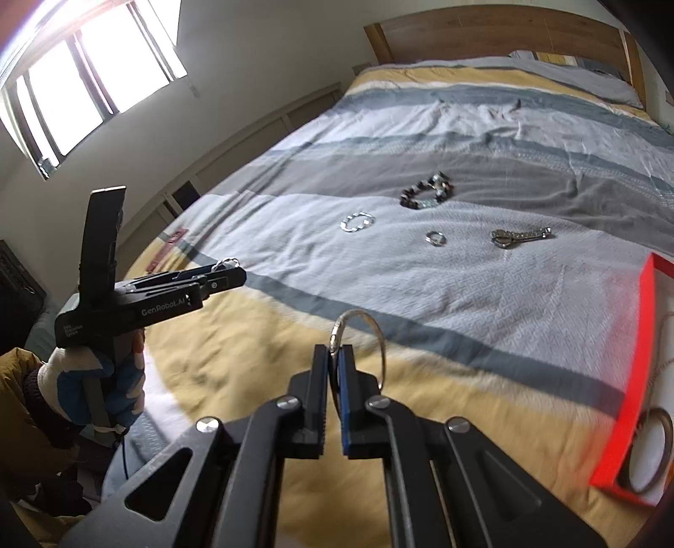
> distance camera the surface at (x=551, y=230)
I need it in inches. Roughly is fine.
Approximately 8 inches
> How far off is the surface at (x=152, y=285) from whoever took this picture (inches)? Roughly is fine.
Approximately 8 inches
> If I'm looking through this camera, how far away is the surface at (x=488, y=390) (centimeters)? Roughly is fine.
Approximately 15 centimeters
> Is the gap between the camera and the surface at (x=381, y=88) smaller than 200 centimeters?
Yes
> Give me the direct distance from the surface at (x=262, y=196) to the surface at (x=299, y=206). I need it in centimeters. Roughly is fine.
Approximately 15 centimeters
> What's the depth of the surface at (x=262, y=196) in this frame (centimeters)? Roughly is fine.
Approximately 53 centimeters
